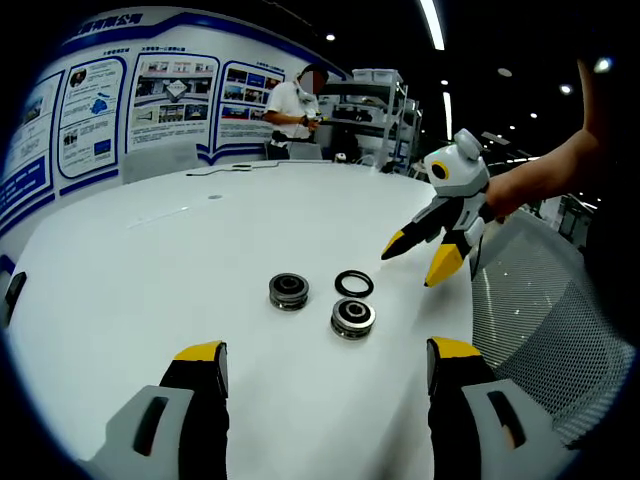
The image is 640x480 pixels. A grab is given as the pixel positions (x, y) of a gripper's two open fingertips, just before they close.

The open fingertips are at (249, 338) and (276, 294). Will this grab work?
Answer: No

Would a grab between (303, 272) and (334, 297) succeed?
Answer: No

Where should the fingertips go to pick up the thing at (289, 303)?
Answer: [[259, 293], [317, 296]]

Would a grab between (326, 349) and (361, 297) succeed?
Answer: Yes

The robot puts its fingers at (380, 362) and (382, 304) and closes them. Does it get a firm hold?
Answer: No

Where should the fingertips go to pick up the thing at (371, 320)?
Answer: [[320, 312], [382, 331]]

